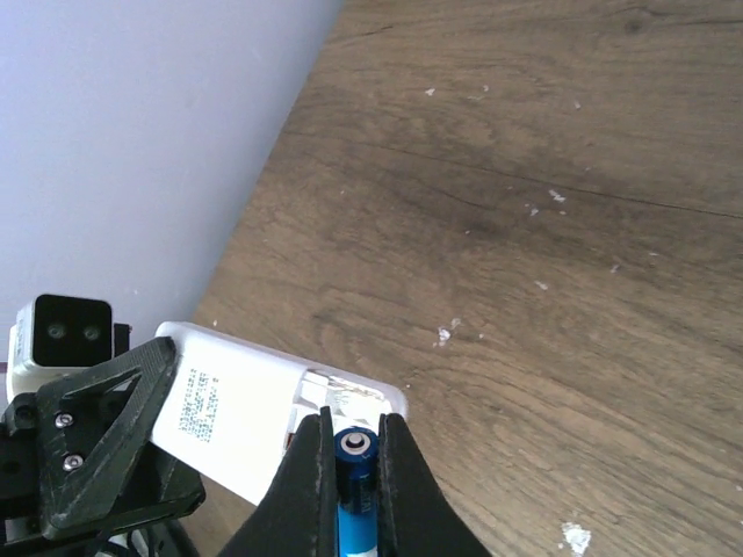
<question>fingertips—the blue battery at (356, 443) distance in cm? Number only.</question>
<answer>1.0</answer>
